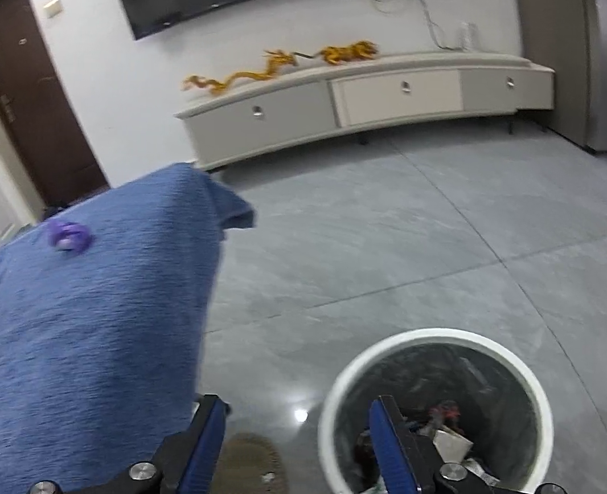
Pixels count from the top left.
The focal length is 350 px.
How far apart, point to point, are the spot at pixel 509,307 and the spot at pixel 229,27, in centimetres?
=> 155.8 centimetres
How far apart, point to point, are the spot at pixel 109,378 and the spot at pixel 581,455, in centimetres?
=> 67.8 centimetres
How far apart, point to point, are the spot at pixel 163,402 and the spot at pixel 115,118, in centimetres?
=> 177.7 centimetres
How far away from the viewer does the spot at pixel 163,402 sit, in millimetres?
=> 216 millimetres
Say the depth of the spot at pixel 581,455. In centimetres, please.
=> 37.5 centimetres
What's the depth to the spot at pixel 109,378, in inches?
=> 6.9 inches
